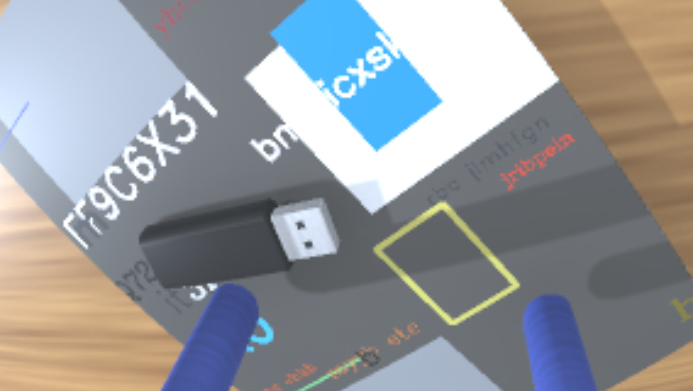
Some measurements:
Q1. From this vantage point, how far off is the plug seen at (237, 243)? (in cm) Leave out the unit.
A1. 12.7

Q2. Say which is more distant from the camera: pixel (389, 279) or the book seen at (340, 86).
A2. pixel (389, 279)

Q3. Could you estimate how far pixel (660, 98) is from the camera? (in cm) Leave out the unit.
A3. 11.3

Q4. What's the 3D distance the book seen at (340, 86) to the plug seen at (237, 243)? (in cm) Leave out the unit.
A4. 4.2

